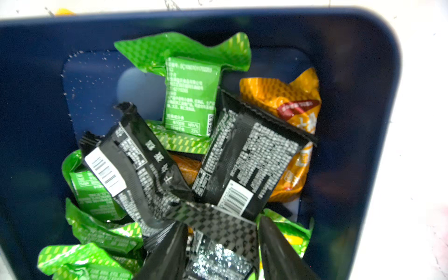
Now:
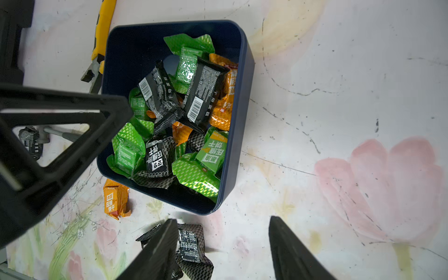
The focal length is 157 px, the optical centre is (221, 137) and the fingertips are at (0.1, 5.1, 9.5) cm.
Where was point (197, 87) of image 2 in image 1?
[235, 162]
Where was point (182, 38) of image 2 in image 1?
[168, 41]
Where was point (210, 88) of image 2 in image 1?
[273, 175]
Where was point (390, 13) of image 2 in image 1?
out of view
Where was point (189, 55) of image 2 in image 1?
[188, 78]
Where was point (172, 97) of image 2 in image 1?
[170, 178]
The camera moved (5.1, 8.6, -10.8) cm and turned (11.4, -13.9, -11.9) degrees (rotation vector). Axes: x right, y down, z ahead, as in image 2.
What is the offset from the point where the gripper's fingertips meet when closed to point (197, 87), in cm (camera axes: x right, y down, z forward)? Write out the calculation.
Same point in image 1: (235, 162)
Lens distortion: small
Without the rotation = (235, 162) rotated by (-11.4, 13.9, 11.9) degrees = (267, 205)
Shift in y = 205 - 87 = 118 px
Pixels from centre = 205 - 137 = 68 px
Depth = (focal length * move down - pixels from centre * move ahead) / shift = (157 * 8.6 - 68 * (-10.8)) / 118 = (1350.2 - (-734.4)) / 118 = 2084.6 / 118 = 17.7 cm
Right of the camera: about -2.7 cm
Down from the camera: about -5.3 cm
Offset = (right, down, depth) - fingertips = (-2.7, -5.3, 17.7) - (0.1, 5.1, 9.5) = (-2.8, -10.4, 8.2) cm
If I closed now, would that point be between the fingertips? no
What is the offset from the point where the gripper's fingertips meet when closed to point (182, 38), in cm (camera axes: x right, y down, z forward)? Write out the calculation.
Same point in image 1: (168, 41)
Lens distortion: small
Without the rotation = (168, 41) rotated by (-11.4, 13.9, 11.9) degrees = (226, 78)
Shift in x = 226 - 182 = 44 px
Pixels from centre = 226 - 221 = 5 px
Depth = (focal length * move right - pixels from centre * move ahead) / shift = (157 * 5.1 - 5 * (-10.8)) / 44 = (800.7 - (-54)) / 44 = 854.7 / 44 = 19.4 cm
Right of the camera: about -4.8 cm
Down from the camera: about -11.4 cm
Offset = (right, down, depth) - fingertips = (-4.8, -11.4, 19.4) - (0.1, 5.1, 9.5) = (-4.9, -16.5, 9.9) cm
If I closed now, would that point be between the fingertips? no
